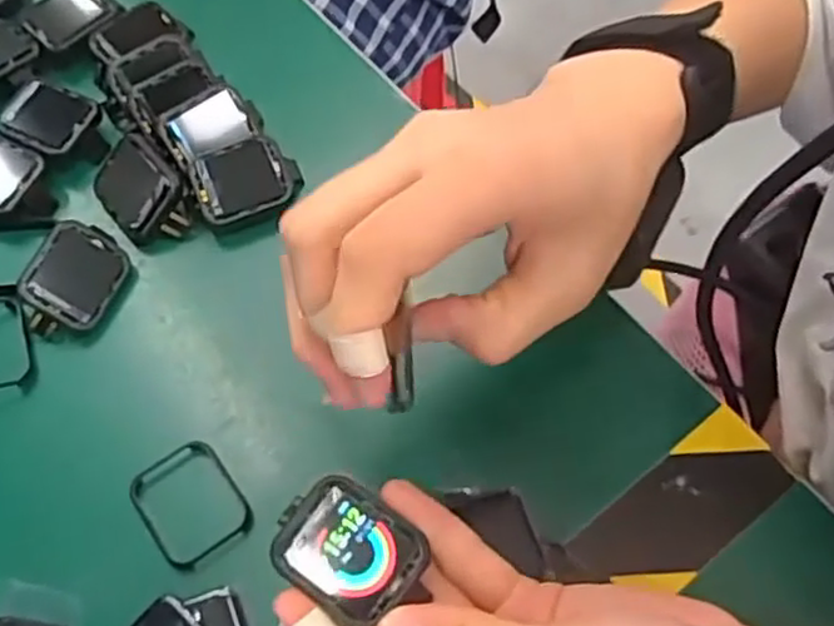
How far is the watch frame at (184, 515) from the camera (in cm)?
32.8
